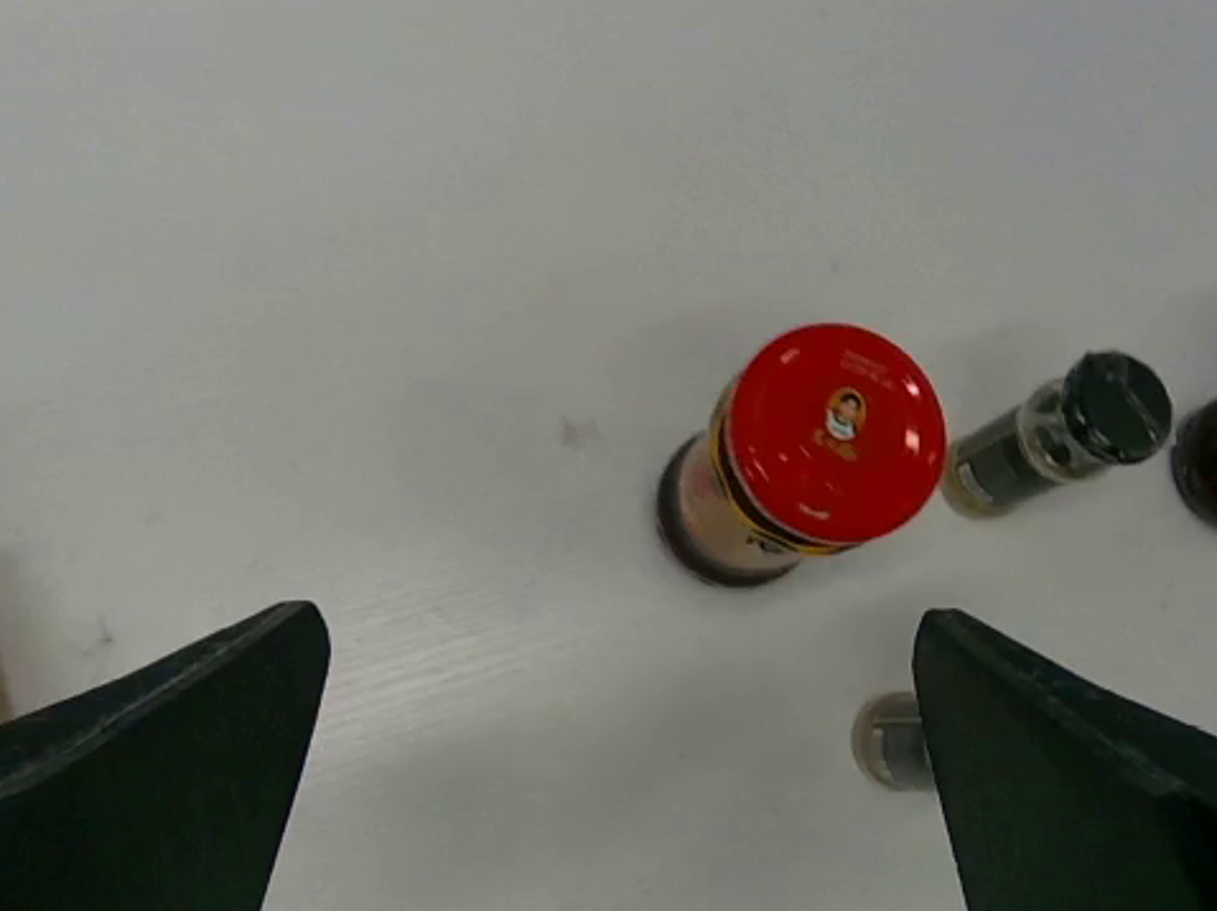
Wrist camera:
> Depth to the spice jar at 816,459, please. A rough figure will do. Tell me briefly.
Approximately 283 mm.
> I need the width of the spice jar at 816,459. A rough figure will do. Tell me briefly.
About 60 mm.
